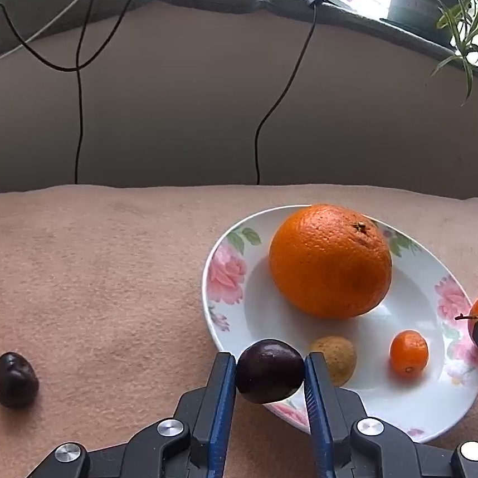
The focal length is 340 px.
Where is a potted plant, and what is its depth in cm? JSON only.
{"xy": [445, 5], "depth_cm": 31.6}
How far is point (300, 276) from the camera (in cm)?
18.1
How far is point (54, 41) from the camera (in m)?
0.251
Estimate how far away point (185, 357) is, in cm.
17.5
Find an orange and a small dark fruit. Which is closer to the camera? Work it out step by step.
Orange: pixel (327, 257), depth ≈ 17.4 cm
Small dark fruit: pixel (269, 367), depth ≈ 10.7 cm
Depths: 10.7 < 17.4
Closer to the camera: small dark fruit
